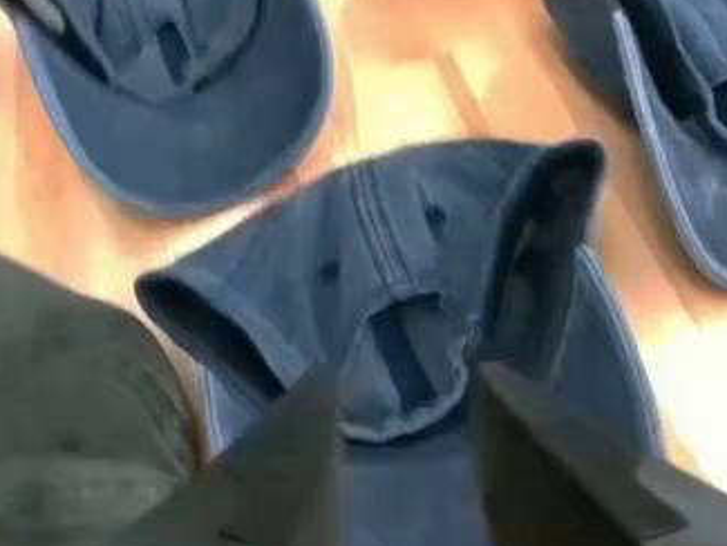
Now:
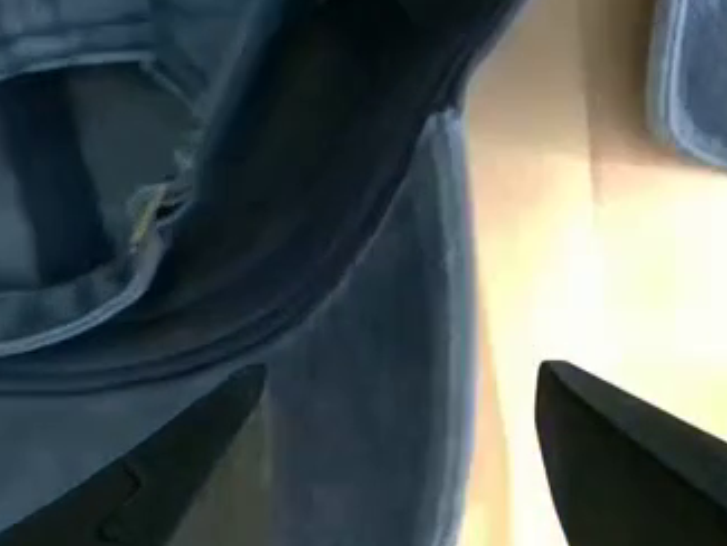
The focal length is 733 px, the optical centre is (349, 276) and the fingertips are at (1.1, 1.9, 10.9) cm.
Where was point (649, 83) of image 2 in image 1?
[699, 264]
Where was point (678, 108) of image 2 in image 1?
[718, 264]
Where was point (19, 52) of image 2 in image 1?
[392, 291]
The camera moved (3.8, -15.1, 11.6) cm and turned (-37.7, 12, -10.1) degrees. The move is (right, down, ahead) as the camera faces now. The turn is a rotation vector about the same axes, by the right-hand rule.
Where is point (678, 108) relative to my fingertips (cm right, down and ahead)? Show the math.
Match in image 1: (718, 264)
Lens distortion: small
Without the rotation = (718, 264) rotated by (37.7, -12, 10.1) degrees = (640, -208)
Shift in y = -208 − 108 = -316 px
Pixels from centre = -208 − 276 = -484 px
Depth = (focal length × move down − pixels from centre × move ahead) / shift = (733 × (-15.1) − (-484) × 11.6) / (-316) = (-11068.3 − (-5614.4)) / (-316) = -5453.9 / (-316) = 17.3 cm
Right of the camera = (x − centre x) × depth / focal length = (678 − 349) × 17.3 / 733 = 7.8 cm
Down from the camera = (y − centre y) × depth / focal length = (108 − 276) × 17.3 / 733 = -4.0 cm
Offset = (right, down, depth) − fingertips = (7.8, -4.0, 17.3) − (1.1, 1.9, 10.9) = (6.7, -5.9, 6.4) cm
Between the fingers? no
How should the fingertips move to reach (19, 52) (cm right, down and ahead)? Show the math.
Match in image 1: (392, 291)
Lens distortion: small
Without the rotation = (392, 291) rotated by (37.7, -12, 10.1) degrees = (271, -275)
Shift in y = -275 − 52 = -327 px
Pixels from centre = -275 − 276 = -551 px
Depth = (focal length × move down − pixels from centre × move ahead) / shift = (733 × (-15.1) − (-551) × 11.6) / (-327) = (-11068.3 − (-6391.6)) / (-327) = -4676.7 / (-327) = 14.3 cm
Right of the camera = (x − centre x) × depth / focal length = (19 − 349) × 14.3 / 733 = -6.4 cm
Down from the camera = (y − centre y) × depth / focal length = (52 − 276) × 14.3 / 733 = -4.4 cm
Offset = (right, down, depth) − fingertips = (-6.4, -4.4, 14.3) − (1.1, 1.9, 10.9) = (-7.5, -6.3, 3.4) cm
Between the fingers? no
